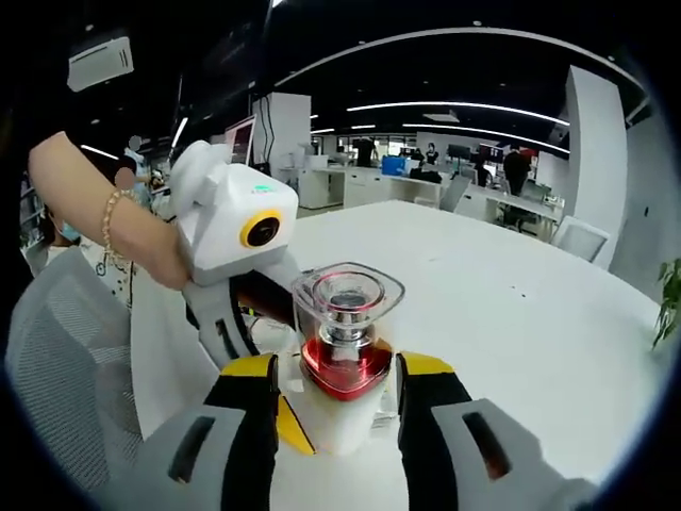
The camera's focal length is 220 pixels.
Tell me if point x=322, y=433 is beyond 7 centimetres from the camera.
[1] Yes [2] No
[1] Yes
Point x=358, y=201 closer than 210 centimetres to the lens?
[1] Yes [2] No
[2] No
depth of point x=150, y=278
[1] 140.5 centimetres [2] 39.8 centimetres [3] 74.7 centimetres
[2] 39.8 centimetres
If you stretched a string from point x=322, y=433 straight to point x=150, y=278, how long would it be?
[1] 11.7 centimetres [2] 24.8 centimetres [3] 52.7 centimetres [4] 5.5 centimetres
[3] 52.7 centimetres
